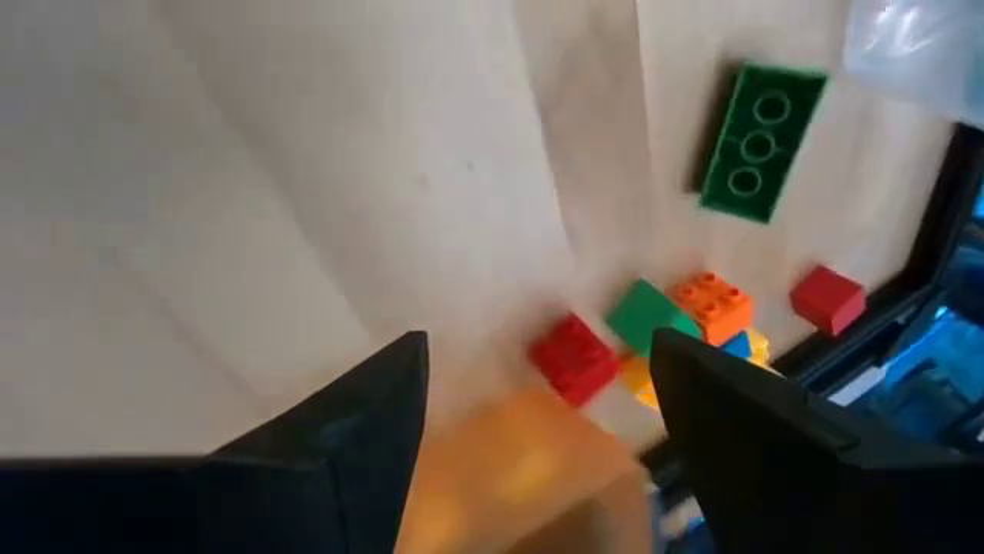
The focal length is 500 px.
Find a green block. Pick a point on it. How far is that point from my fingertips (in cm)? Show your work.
Where the fingertips would meet: pixel (538, 362), depth ≈ 10.9 cm
Green block: pixel (777, 93), depth ≈ 20.3 cm
Ahead = object depth - fingertip depth = 20.3 - 10.9 = 9.4 cm
Right of the fingertips ≈ 10.7 cm
Down from the fingertips ≈ -9.4 cm
Distance = sqrt(ahead^2 + right^2 + down^2) = sqrt(9.4^2 + 10.7^2 + (-9.4)^2) = 17.1 cm
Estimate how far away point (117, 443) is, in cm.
17.3
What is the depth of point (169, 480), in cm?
3.5
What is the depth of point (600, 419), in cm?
30.9
